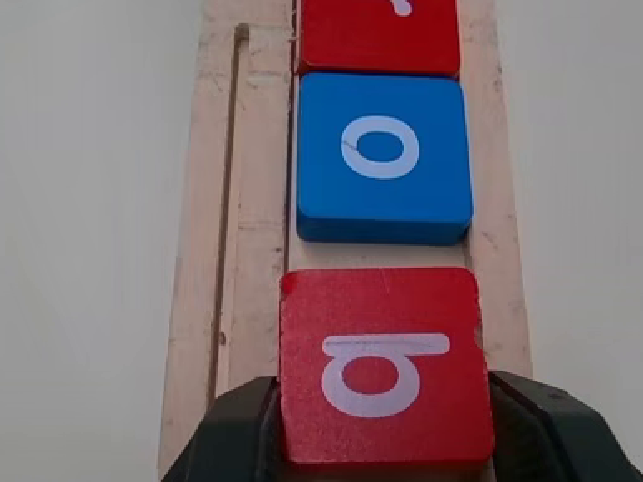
### If this photo were turned upside down, which would then appear lower in it: the blue block @ (x=384, y=177) or the red block @ (x=384, y=389)?
the blue block

### If each object's y is its pixel distance from the top edge of the image, which is farther from zero, the red block @ (x=384, y=389) or the blue block @ (x=384, y=177)?
the red block

